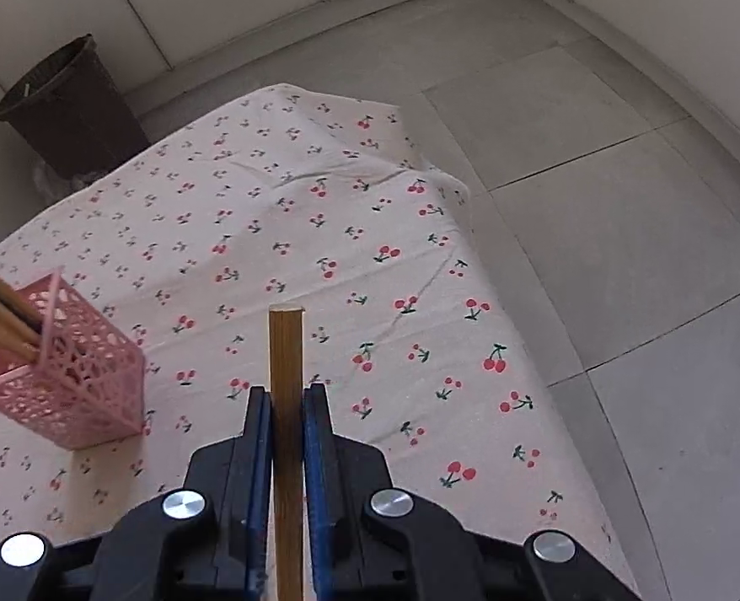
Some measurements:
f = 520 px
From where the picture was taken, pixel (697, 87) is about five hundred seventy-seven millimetres away.
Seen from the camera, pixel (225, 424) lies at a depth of three hundred millimetres.
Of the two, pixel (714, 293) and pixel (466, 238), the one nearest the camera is pixel (466, 238).
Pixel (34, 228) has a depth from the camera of five hundred four millimetres.
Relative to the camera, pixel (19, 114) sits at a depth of seven hundred eighty-five millimetres.
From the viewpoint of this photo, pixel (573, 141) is seven hundred fourteen millimetres away.
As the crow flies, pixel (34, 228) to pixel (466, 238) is four hundred seventy-seven millimetres.
